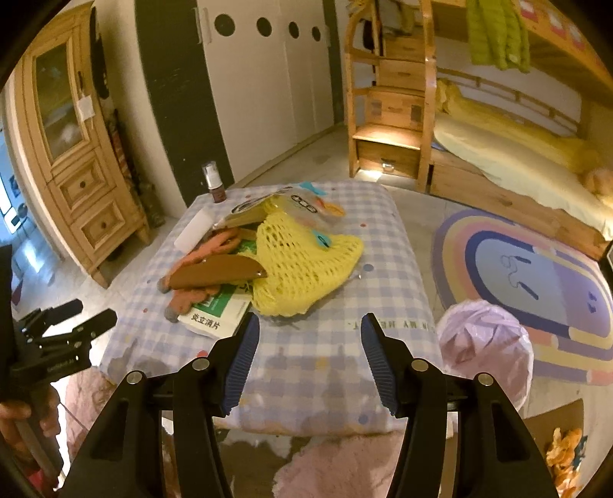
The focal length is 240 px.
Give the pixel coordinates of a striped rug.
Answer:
(536, 276)

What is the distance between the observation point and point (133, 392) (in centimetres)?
5.2

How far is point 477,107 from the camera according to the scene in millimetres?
1396

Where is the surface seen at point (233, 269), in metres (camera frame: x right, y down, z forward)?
(-0.089, 0.010, 0.264)

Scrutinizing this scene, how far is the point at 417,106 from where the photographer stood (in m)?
1.189

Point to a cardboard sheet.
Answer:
(552, 421)

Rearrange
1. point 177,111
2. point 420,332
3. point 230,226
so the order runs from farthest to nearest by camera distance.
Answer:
point 177,111, point 230,226, point 420,332

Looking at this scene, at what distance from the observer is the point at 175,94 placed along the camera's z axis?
0.800 meters

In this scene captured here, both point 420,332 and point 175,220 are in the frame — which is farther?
point 175,220

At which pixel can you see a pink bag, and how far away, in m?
(486, 340), 0.418 m

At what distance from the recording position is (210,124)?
42.25 inches

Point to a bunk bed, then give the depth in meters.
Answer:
[497, 145], 0.952 meters

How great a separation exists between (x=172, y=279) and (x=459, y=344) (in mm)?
606

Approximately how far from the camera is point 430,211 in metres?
1.121

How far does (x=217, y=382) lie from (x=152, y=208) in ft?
5.170

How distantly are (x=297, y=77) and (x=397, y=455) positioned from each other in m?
2.161

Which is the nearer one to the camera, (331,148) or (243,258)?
(243,258)

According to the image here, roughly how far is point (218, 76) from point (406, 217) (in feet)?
4.256

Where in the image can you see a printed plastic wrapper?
(290, 200)

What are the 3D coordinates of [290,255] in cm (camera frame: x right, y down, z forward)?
(-2.2, -0.6, 26.0)

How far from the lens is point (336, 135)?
7.160 feet

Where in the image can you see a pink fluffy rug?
[337,467]

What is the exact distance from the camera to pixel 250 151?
4.718 feet
